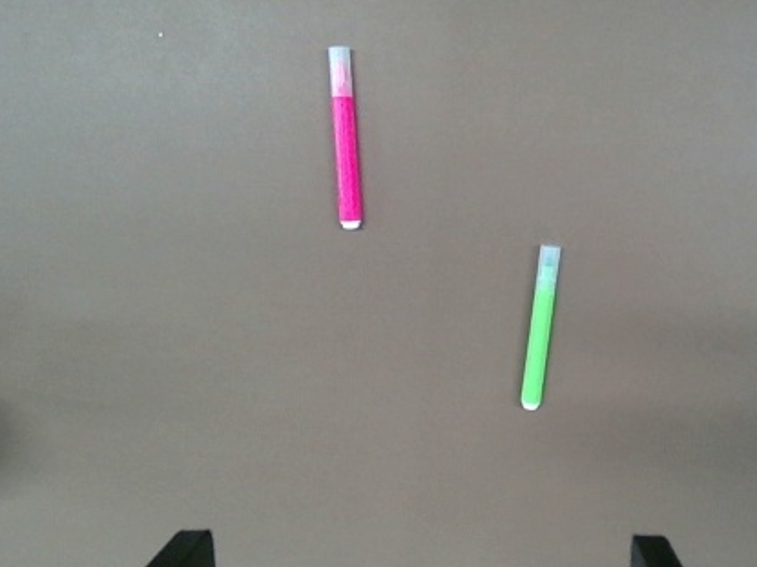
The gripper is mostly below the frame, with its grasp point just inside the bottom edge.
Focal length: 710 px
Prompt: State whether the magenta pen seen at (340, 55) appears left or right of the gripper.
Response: left

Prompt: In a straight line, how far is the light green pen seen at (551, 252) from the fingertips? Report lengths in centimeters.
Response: Estimated at 39.9 centimeters.

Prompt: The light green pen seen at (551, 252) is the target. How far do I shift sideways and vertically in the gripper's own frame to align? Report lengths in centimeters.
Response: Move the gripper 7.2 centimeters to the right and 4.9 centimeters up.

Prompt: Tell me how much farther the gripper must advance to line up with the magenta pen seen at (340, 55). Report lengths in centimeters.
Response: It's 37.6 centimeters.

